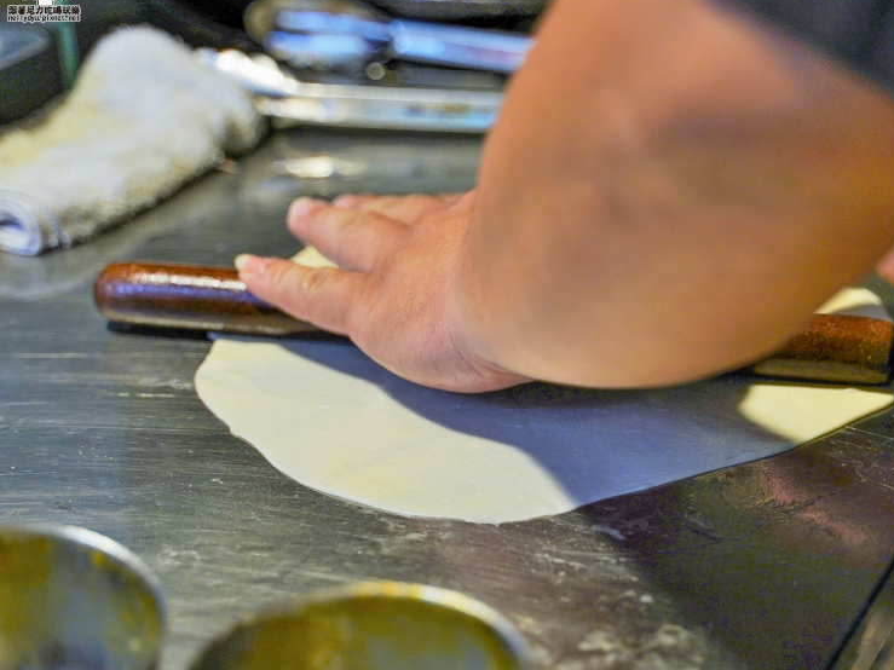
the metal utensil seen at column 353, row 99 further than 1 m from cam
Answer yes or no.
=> No
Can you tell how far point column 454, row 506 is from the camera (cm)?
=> Approx. 45.3 cm
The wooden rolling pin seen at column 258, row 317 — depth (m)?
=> Approx. 0.540 m
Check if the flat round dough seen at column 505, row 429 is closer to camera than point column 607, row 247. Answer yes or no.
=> No
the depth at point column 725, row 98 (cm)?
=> Approx. 31.8 cm
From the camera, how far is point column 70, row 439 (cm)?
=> Approx. 48.8 cm
